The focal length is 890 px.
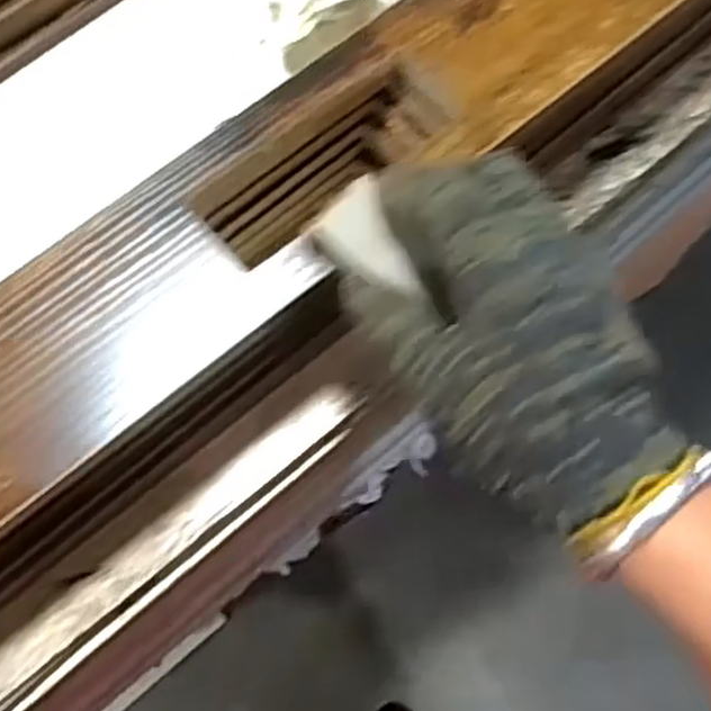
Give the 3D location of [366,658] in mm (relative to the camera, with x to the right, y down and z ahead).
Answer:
(12, 452, 1354)

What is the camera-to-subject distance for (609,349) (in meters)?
0.325

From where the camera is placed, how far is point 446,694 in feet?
4.387

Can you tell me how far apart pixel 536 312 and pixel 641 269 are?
1274 mm

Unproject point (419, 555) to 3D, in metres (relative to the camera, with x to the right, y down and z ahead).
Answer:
(0.087, 0.289, 1.325)

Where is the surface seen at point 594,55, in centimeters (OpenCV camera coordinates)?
(10.6, -13.6, 42.1)

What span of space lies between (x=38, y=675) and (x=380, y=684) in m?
1.029

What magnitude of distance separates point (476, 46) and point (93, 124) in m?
0.231

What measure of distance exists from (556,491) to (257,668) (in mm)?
1084

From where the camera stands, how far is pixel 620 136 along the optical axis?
52.9 centimetres

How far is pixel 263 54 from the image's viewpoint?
0.534 m

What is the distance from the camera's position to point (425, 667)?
1.347 meters

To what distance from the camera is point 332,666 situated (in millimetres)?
1339

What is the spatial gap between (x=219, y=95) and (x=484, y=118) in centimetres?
18.9

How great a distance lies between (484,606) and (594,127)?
0.925 metres

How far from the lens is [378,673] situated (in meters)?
1.361

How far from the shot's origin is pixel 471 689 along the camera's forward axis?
4.353ft

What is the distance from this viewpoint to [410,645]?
134.9cm
